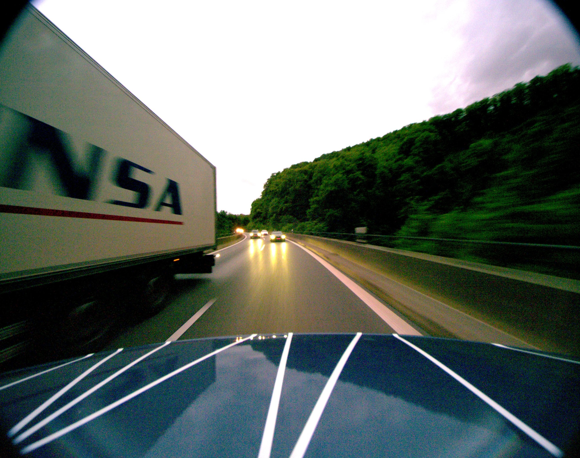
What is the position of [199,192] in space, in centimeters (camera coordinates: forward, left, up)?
(581, 262, 110)

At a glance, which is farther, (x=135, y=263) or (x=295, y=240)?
(x=295, y=240)

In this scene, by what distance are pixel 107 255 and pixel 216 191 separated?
187 inches

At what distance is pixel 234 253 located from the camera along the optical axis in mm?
15348

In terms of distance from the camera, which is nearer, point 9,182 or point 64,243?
point 9,182

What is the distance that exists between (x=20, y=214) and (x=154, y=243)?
1.98m

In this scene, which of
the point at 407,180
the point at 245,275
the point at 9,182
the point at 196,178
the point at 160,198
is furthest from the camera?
the point at 407,180

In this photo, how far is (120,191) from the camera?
3.11 metres

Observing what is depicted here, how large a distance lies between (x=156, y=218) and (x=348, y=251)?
6887 millimetres

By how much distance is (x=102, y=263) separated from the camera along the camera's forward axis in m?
2.80

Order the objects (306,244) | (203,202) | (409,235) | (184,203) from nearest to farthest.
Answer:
(184,203) < (203,202) < (306,244) < (409,235)

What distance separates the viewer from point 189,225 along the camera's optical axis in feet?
17.3

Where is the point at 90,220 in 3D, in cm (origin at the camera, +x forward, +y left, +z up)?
(262, 259, 13)

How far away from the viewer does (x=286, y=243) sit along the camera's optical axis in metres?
23.4

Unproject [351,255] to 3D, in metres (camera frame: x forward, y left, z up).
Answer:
(8.21, -2.43, -0.99)

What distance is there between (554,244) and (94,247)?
14.8 meters

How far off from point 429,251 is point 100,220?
1724 centimetres

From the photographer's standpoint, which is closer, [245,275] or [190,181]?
[190,181]

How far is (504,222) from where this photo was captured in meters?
9.70

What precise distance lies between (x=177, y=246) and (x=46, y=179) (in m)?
2.65

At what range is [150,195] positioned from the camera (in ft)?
12.5

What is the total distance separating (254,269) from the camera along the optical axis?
8784 millimetres

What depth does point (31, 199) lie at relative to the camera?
2029 millimetres
